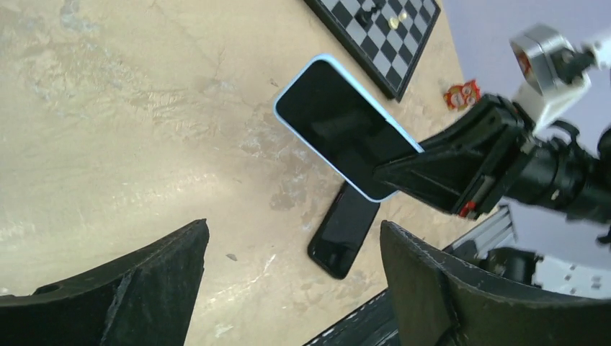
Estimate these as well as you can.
The straight-line distance between the gripper tips and the phone at (333, 115) is 15.2 cm.
The fingertips would draw even with the light blue case at (325, 57) after a forward move of 15.8 cm.
